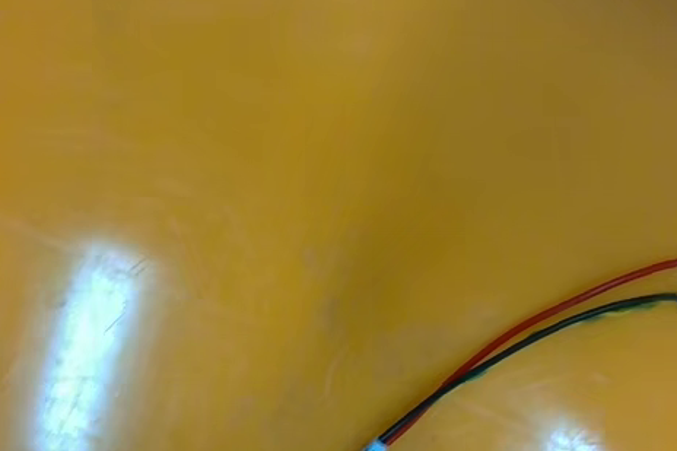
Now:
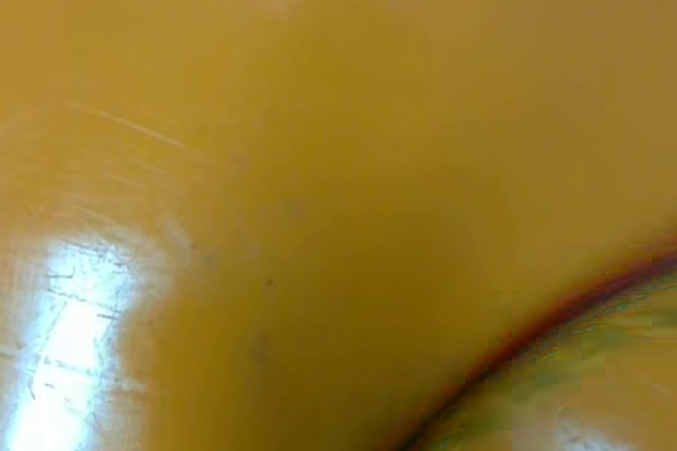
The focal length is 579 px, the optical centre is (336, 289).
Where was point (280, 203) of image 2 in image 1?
[355, 229]
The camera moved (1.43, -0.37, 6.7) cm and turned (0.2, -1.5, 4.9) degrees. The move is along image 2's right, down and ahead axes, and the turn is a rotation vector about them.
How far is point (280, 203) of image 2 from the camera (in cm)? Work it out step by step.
Same point in image 1: (355, 229)
Lens distortion: small
With the camera's turn undone = (355, 229) rotated by (-0.2, 1.5, -4.9) degrees = (365, 229)
Parallax in x = 365 − 280 = 85 px
Pixels from centre = 365 − 336 = 29 px
Depth = (focal length × move right − pixels from centre × move ahead) ÷ parallax = (579 × 1.43 − 29 × 6.7) ÷ 85 = (827.97 − 194.3) ÷ 85 = 633.67 ÷ 85 = 7.5 cm
